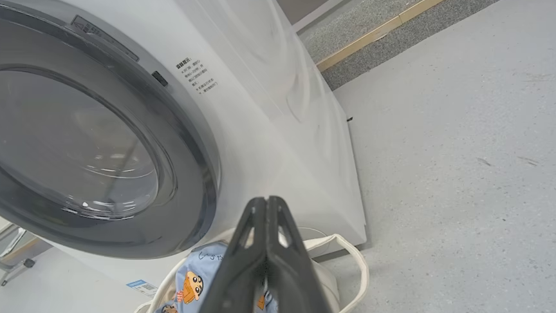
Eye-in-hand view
Work out how far pixel column 131, row 136 is from the camera's viewpoint. Use cm. Leave out the unit.
Answer: 49.3
Is pixel column 439, row 89 more distant from the camera than 100 centimeters?
Answer: No.
Is it the case that pixel column 386, row 169 lies farther from the camera than pixel column 226, row 200?
Answer: Yes.
Which is nearer in depth, pixel column 98, row 136 or pixel column 240, row 117?
Answer: pixel column 240, row 117
What's the length of the vector from pixel column 240, row 117 to pixel column 98, row 136 in cm? Leave out the unit.
Answer: 26.4
Depth estimate for pixel column 115, row 145, please. Use cm. Leave out the unit.
Answer: 51.9
